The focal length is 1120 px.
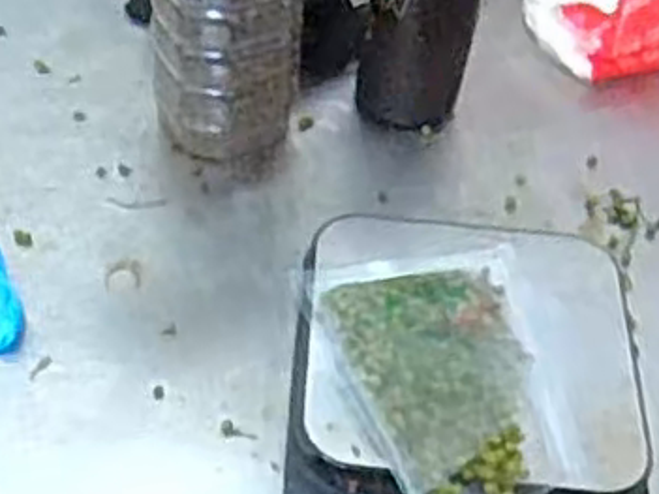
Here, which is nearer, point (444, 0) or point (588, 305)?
point (588, 305)

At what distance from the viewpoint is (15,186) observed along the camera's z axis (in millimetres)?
622

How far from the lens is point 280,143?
2.166 ft

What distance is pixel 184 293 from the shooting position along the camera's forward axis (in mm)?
577

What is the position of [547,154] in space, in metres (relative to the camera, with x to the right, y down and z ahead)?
(0.128, -0.054, 0.683)

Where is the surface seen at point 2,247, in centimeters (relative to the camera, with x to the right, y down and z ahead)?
(-17.4, 0.0, 58.6)

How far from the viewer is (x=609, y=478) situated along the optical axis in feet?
1.541

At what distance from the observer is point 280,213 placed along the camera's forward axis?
0.623 m

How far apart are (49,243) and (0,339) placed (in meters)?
0.071

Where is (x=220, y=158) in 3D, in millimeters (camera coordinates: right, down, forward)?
(-64, -51, 650)

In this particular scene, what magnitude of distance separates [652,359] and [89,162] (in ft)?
1.064

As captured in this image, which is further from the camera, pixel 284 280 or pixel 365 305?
pixel 284 280

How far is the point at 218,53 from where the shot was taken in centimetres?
60.5

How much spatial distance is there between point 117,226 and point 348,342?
18.0 cm

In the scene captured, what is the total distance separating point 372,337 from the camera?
19.00 inches

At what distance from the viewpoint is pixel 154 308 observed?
57.0 centimetres

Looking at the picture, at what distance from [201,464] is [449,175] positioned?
24.3 cm

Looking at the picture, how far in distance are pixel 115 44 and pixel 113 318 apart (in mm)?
224

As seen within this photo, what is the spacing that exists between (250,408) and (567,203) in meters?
0.232

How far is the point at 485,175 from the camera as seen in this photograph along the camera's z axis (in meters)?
0.664
